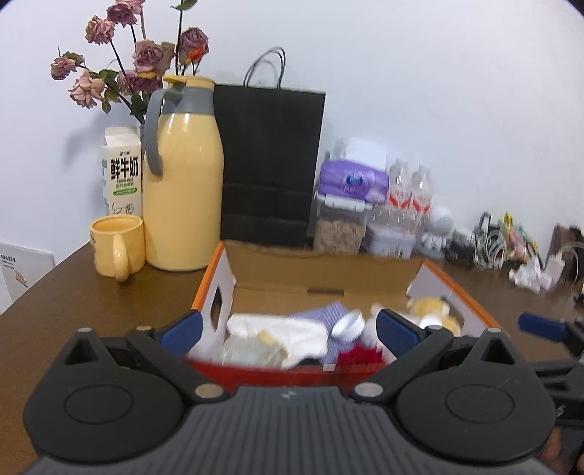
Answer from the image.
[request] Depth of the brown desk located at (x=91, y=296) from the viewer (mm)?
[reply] 314 millimeters.
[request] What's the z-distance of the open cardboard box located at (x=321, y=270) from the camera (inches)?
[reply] Somewhere near 16.1 inches.
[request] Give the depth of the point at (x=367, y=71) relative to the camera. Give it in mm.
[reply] The depth is 546 millimeters.
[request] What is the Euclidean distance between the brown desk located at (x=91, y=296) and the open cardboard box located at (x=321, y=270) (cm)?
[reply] Around 35.1 centimeters, point to point.
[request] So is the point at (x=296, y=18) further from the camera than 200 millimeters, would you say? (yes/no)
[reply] yes
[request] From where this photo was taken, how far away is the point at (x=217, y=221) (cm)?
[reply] About 46.2 centimeters.
